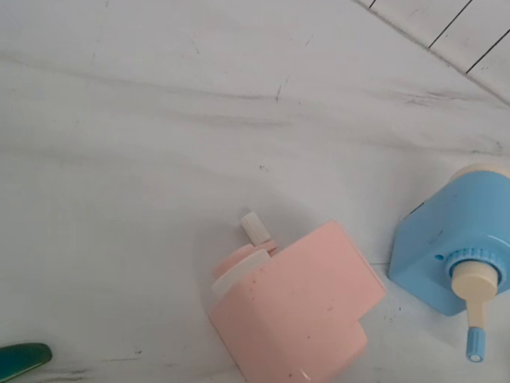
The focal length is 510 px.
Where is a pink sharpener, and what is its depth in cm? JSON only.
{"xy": [291, 298], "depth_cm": 24.8}
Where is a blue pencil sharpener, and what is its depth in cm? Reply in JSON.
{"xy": [462, 242], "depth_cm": 29.9}
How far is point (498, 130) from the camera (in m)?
0.50
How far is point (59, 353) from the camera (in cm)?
23.9
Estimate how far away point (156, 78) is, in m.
0.34
